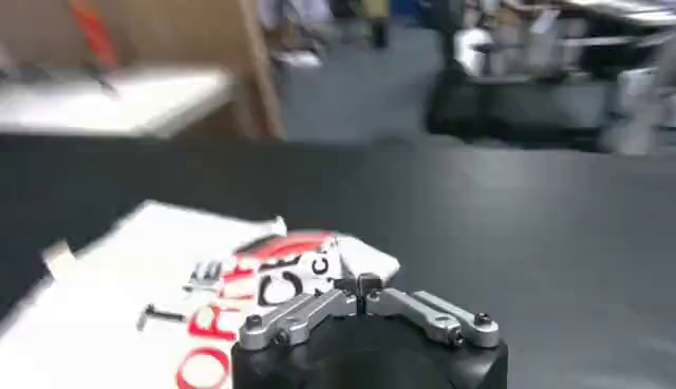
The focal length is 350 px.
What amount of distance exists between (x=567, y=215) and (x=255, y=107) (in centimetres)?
103.9

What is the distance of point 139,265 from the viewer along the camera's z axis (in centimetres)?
41.4

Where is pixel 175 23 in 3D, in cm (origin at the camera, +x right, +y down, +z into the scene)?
(-65.8, -69.9, 136.2)

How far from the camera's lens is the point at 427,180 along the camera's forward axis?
1.564 feet

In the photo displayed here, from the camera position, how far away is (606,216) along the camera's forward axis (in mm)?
352

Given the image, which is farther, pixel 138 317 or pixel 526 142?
pixel 526 142

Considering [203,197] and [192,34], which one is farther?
[192,34]

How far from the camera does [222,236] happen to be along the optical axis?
43.9cm

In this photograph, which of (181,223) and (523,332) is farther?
(181,223)

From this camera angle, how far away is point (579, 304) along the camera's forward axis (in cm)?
27.1

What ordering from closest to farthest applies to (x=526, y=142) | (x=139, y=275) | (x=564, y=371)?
(x=564, y=371)
(x=139, y=275)
(x=526, y=142)

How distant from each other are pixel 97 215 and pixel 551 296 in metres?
0.624

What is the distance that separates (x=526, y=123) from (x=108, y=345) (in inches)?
57.72

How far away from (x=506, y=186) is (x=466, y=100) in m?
1.090

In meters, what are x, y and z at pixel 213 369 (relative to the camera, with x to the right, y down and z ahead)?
(-0.102, 0.137, 0.276)

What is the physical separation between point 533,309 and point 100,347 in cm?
38.3

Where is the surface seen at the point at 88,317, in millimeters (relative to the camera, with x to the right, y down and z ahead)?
(-261, 122, 352)

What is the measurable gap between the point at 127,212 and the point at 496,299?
0.533 meters

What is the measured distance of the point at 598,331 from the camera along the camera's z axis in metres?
0.250

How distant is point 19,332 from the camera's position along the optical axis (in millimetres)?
350

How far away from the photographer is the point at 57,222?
1.786ft

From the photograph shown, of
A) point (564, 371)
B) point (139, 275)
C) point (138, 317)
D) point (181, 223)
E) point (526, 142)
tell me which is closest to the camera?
point (564, 371)

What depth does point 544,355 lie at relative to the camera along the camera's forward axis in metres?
0.242
